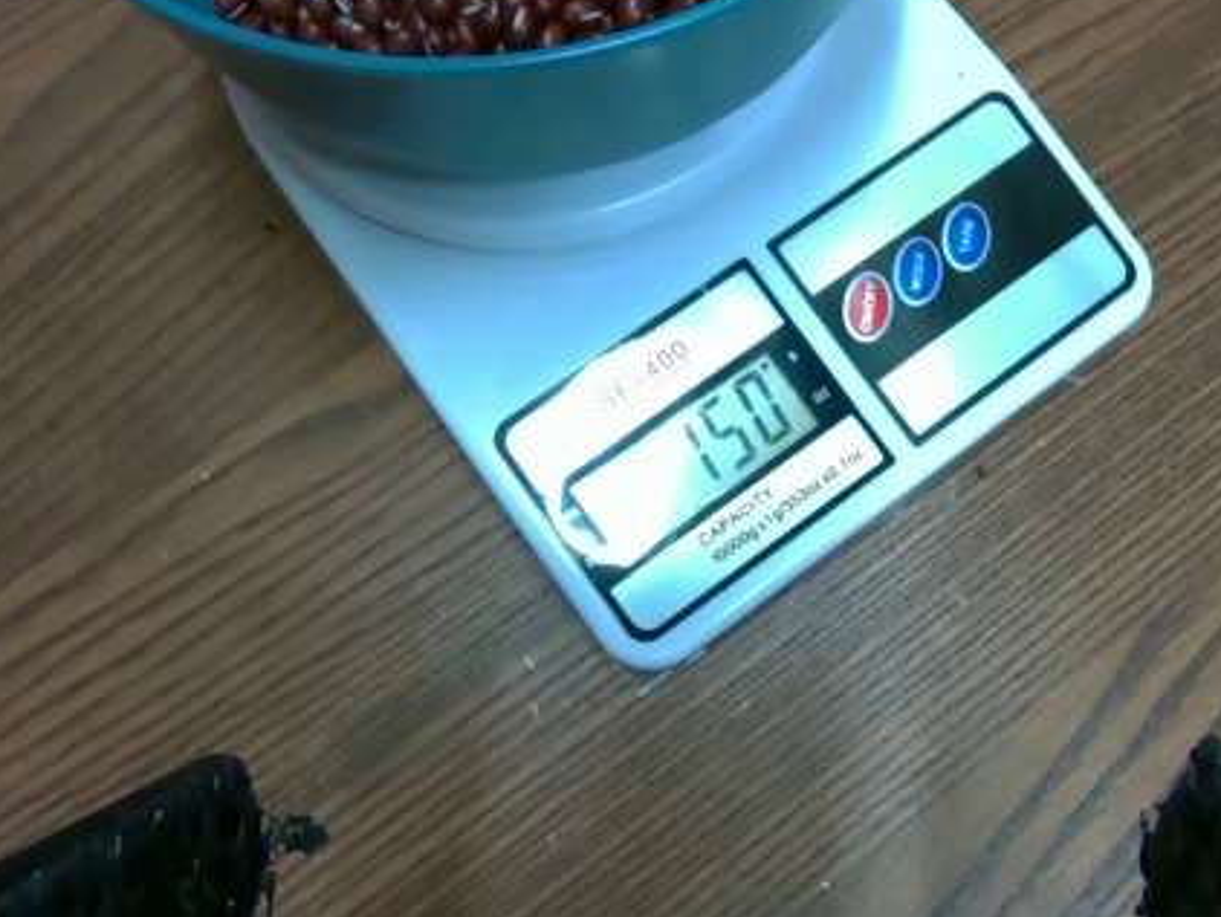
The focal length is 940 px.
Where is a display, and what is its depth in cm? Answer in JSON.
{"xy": [713, 444], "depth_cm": 20.2}
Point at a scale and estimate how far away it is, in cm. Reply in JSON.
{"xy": [713, 331], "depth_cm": 20.5}
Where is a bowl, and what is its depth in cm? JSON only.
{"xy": [528, 114], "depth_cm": 14.3}
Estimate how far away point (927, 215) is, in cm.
21.2
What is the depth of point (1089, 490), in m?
0.220
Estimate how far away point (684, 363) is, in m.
0.204
